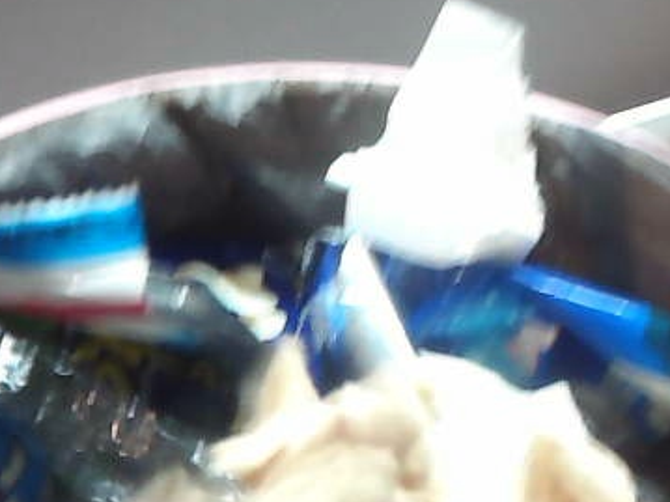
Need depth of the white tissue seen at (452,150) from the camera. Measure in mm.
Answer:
Roughly 239 mm from the viewpoint.
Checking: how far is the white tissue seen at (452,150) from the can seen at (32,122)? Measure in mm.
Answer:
I'd say 115 mm.
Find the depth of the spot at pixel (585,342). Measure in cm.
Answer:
21 cm, roughly.
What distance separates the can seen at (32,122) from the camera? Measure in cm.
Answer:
About 23 cm from the camera.
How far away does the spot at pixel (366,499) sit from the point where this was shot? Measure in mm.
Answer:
Its depth is about 137 mm.
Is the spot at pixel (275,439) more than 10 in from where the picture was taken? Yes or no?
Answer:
No.
